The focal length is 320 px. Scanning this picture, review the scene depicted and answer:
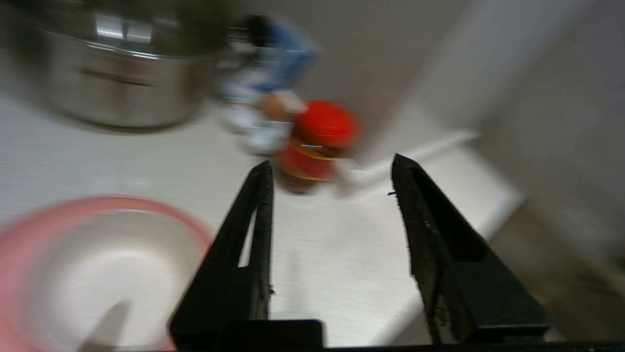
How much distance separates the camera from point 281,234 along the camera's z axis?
414mm

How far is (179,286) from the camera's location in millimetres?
303

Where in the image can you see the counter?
(312,254)

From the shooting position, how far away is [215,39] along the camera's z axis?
1.497 feet

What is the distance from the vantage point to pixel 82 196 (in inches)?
13.15
